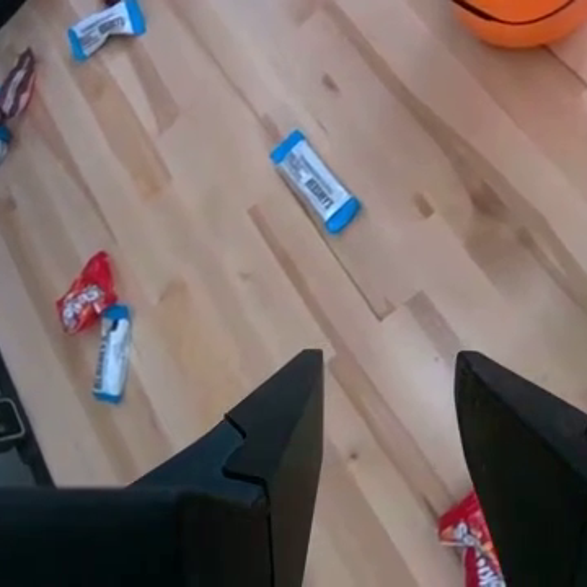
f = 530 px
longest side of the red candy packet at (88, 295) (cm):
6.6
